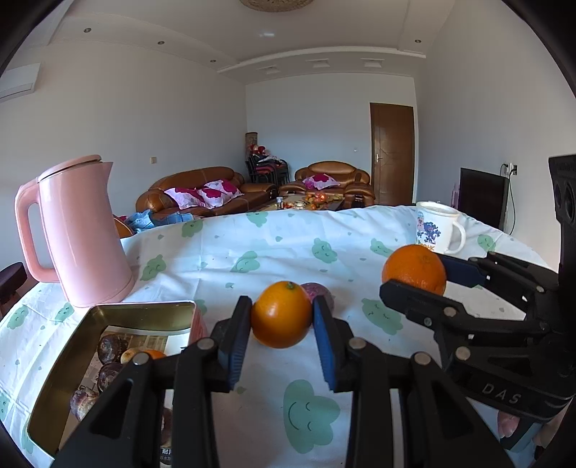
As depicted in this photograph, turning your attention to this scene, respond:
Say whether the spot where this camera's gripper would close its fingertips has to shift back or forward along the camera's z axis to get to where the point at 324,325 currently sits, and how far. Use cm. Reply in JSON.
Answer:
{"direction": "back", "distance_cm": 4.0}

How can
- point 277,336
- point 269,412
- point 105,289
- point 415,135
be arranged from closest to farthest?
point 277,336, point 269,412, point 105,289, point 415,135

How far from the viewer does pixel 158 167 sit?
96.86 inches

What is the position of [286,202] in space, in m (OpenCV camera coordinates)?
(0.048, -0.437, 2.179)

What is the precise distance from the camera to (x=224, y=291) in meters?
0.306

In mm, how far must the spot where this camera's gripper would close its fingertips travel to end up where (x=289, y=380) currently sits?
92

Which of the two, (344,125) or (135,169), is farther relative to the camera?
(344,125)

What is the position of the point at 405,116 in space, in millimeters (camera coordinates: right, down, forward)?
(2374, -2483, 3184)

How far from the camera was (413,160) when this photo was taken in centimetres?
347.1

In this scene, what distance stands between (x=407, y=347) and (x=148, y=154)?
9.979 feet

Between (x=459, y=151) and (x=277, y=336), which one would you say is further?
(x=459, y=151)

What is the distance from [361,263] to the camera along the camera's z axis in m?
0.362

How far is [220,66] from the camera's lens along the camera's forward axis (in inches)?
113.01

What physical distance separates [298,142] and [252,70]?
177.6 centimetres

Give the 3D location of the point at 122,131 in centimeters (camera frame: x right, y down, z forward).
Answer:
(-186.1, -134.3, 180.6)

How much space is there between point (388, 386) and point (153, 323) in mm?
247

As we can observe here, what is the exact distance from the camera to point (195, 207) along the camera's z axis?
2.151 meters

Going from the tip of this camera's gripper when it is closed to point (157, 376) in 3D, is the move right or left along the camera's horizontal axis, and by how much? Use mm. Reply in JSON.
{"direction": "left", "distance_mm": 45}

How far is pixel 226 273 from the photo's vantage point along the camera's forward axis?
34.7cm

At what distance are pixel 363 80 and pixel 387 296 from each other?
4.709 m

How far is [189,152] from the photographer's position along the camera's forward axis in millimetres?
2929

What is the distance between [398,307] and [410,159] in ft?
14.745

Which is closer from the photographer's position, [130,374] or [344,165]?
[130,374]

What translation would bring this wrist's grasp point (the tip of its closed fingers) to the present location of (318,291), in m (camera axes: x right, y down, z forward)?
(0.039, 0.013, 0.100)

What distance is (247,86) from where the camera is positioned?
12.746 feet

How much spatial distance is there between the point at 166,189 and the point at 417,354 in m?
2.797

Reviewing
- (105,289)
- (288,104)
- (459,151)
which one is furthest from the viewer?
(288,104)
